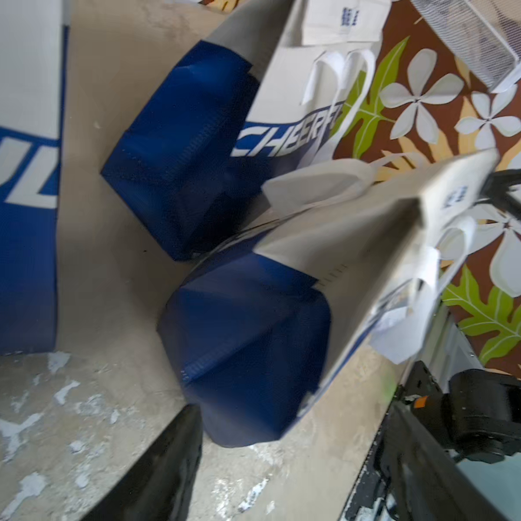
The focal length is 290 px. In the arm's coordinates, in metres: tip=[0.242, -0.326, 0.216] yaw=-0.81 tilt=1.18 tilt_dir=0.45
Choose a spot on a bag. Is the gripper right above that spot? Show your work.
Bag: pixel (235, 93)
Spot straight below the gripper: (142, 450)
Offset right in the image ≈ -0.031 m (measured in the arm's xy plane; from this camera angle, the point appears right of the landing spot)
Offset up in the image ≈ 0.214 m
Image right, in the arm's axes = (cos(yaw), sin(yaw)) = (cos(-0.81), sin(-0.81)) = (0.689, -0.724)
Image up, in the arm's axes = (-sin(yaw), cos(yaw)) = (0.724, 0.689)
Move = offset right × image right + offset up × image up = -0.031 × (0.689, -0.724) + 0.214 × (0.724, 0.689) = (0.134, 0.170) m
Goal = tip + move = (0.242, -0.326) + (0.134, 0.170) = (0.376, -0.156) m
Distance to move = √(0.134² + 0.170²) = 0.216 m
Lined up (within 0.02 m)? 0.216 ≥ 0.02, so no
